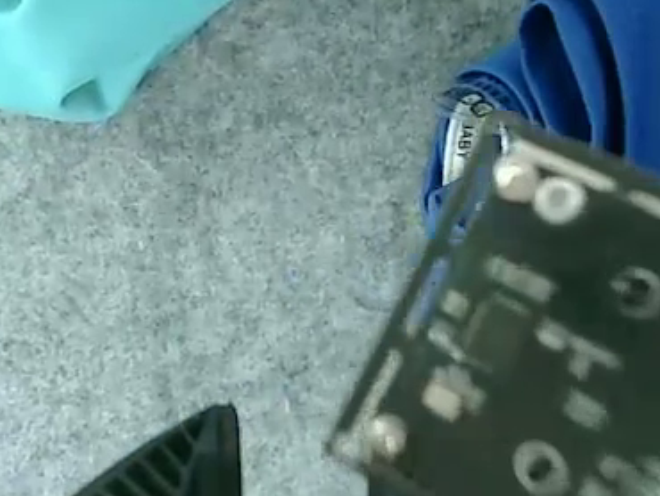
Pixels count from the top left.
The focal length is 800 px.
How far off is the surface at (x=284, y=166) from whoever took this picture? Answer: Maybe 0.249 meters.
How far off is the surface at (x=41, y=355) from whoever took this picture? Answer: Maybe 0.256 meters.
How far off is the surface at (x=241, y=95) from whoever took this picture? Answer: Maybe 0.248 meters.
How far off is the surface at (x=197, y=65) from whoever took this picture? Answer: Maybe 0.247 meters.
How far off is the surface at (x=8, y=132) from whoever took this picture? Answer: Maybe 0.251 meters.
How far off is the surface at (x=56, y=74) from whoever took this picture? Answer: Maybe 0.201 meters.
